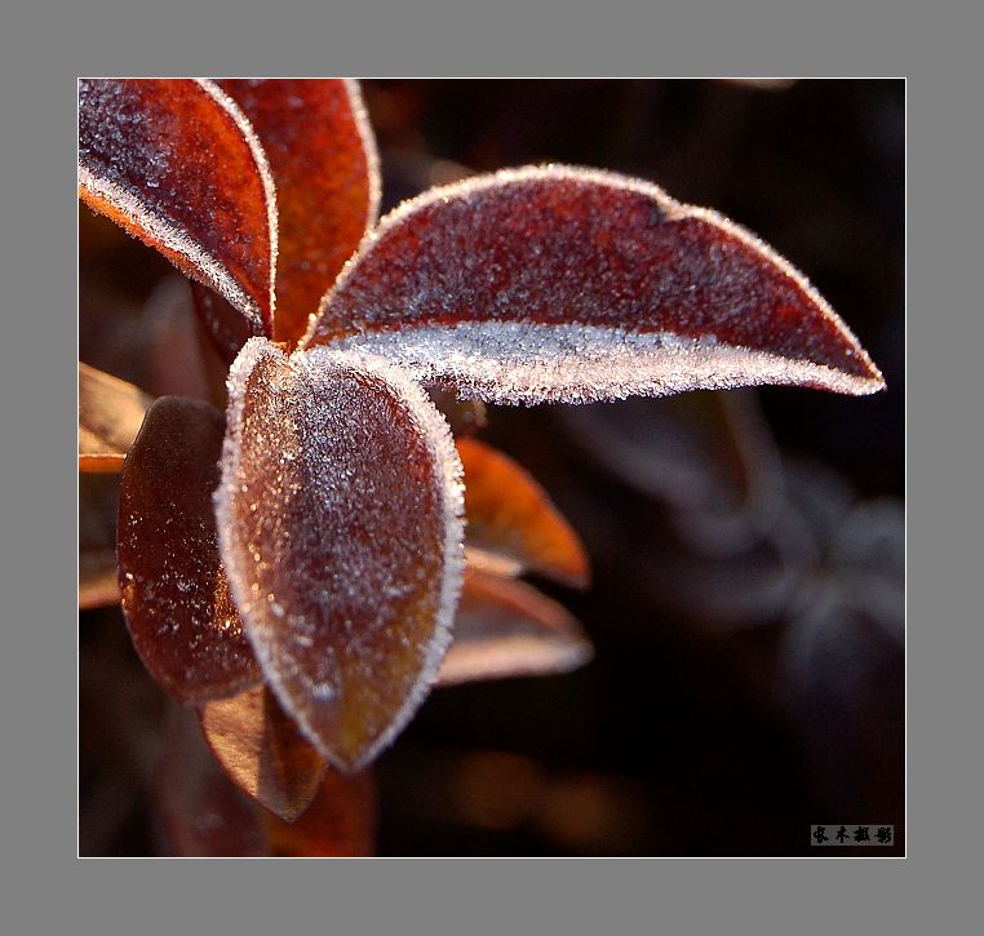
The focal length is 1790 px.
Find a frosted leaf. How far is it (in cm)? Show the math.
Location: (581, 295)
Endpoints: (345, 271), (845, 325)
Size in the image = √((845 - 345)² + (325 - 271)²) = 503 px
Real size ≈ 3.7 cm
Depth = focal length × real size / size in the image = 1790 × 3.7 / 503 = 13.2 cm
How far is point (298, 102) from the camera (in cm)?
14.7
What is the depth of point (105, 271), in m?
0.18
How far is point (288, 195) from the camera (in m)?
0.14
